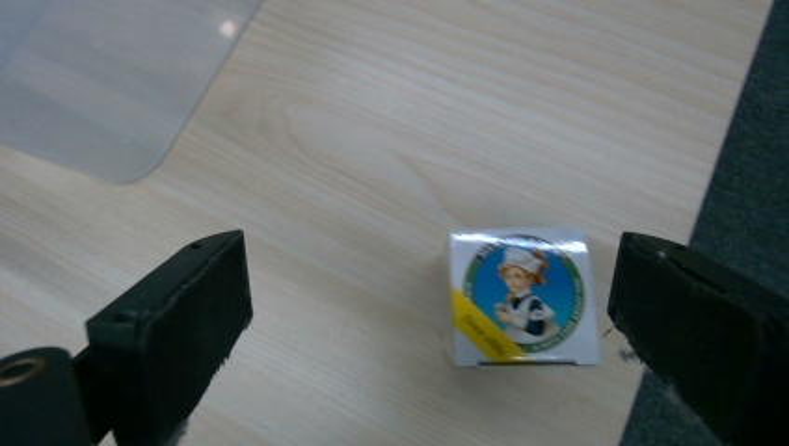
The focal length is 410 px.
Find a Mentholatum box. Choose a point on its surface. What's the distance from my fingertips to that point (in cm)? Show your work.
Where the fingertips would meet: at (425, 246), depth ≈ 11.2 cm
Mentholatum box: at (521, 294), depth ≈ 13.0 cm
Ahead = object depth - fingertip depth = 13.0 - 11.2 = 1.8 cm
Right of the fingertips ≈ 3.2 cm
Down from the fingertips ≈ 1.7 cm
Distance = sqrt(ahead^2 + right^2 + down^2) = sqrt(1.8^2 + 3.2^2 + 1.7^2) = 4.0 cm
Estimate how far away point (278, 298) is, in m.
0.20
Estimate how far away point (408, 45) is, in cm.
22.4
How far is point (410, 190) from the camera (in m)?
0.21
